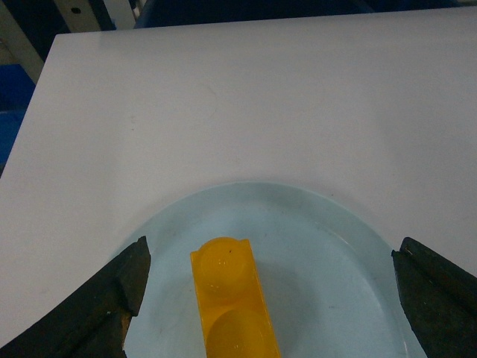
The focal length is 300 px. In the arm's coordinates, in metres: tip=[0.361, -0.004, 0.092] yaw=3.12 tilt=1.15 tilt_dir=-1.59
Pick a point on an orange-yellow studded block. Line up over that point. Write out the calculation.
Orange-yellow studded block: at (232, 297)
Spot straight below the gripper: (268, 293)
Gap right in the image: about -0.016 m
Gap up in the image: about -0.004 m
Image right, in the arm's axes = (cos(yaw), sin(yaw)) = (cos(3.12), sin(3.12)) = (-1.000, 0.022)
Image up, in the arm's axes = (-sin(yaw), cos(yaw)) = (-0.022, -1.000)
Move = gap right * image right + gap up * image up = -0.016 * (-1.000, 0.022) + (-0.004) * (-0.022, -1.000) = (0.016, 0.004) m
Target = tip + move = (0.361, -0.004) + (0.016, 0.004) = (0.377, 0.000) m
Distance to move = sqrt(0.016^2 + 0.004^2) = 0.016 m
Lined up before the move (within 0.02 m)? 0.016 < 0.02, so yes
